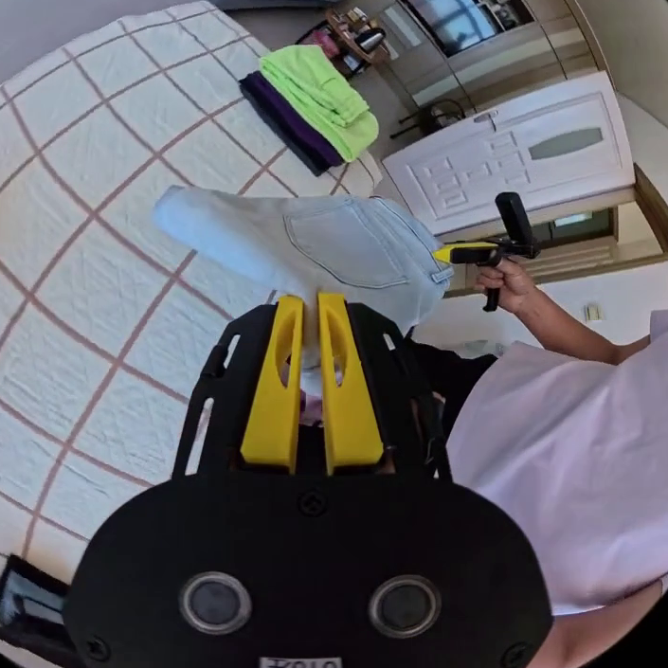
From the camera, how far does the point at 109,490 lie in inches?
12.06

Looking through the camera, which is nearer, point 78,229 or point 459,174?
point 78,229

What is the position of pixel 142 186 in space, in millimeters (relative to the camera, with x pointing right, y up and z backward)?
(-346, 263, -353)

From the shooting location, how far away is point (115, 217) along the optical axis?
1.066 feet

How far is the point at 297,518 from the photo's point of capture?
0.048 m

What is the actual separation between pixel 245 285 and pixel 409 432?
0.485 meters

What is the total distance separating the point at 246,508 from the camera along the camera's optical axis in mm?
48

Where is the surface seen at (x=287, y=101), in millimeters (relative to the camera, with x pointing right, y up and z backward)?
(-102, 585, -504)

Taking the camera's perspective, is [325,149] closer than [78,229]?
No

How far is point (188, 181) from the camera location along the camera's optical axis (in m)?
0.414

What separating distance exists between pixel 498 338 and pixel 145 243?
1576 millimetres

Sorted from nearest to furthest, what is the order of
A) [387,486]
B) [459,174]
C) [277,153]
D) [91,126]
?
[387,486]
[91,126]
[277,153]
[459,174]

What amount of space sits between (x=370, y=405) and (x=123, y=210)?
0.506 meters

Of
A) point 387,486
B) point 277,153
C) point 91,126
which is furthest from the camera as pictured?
point 277,153

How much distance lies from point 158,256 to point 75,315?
178mm

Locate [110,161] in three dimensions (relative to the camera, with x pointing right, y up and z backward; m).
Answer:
(-0.402, 0.304, -0.302)

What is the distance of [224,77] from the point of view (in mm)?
443

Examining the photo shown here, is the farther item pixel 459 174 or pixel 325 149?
pixel 459 174

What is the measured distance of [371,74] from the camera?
2.204m

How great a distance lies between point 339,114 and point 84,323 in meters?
0.725

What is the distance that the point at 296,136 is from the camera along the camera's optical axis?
57.0 centimetres

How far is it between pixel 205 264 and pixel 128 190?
0.206 m

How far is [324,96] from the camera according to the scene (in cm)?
48.5
